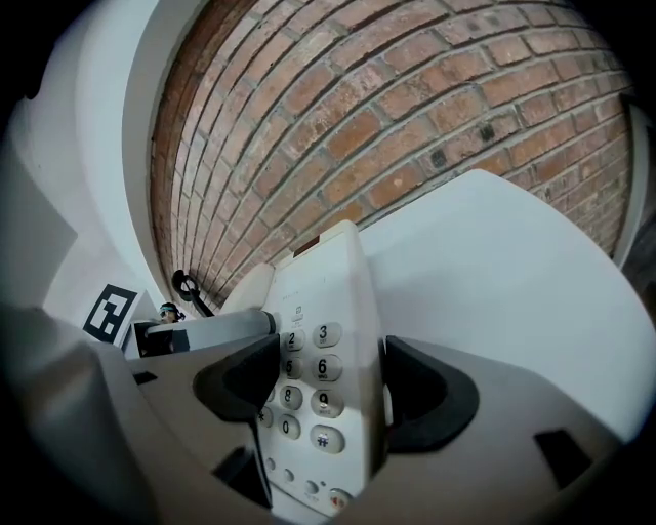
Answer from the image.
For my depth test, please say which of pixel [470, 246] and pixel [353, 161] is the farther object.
pixel [353, 161]

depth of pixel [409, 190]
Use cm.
26.3 cm from the camera.

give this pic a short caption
gripper over a phone by a brick wall

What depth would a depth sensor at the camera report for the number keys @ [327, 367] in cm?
Maybe 7.3 cm.

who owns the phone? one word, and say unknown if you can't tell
unknown

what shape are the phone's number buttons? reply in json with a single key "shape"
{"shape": "oval"}

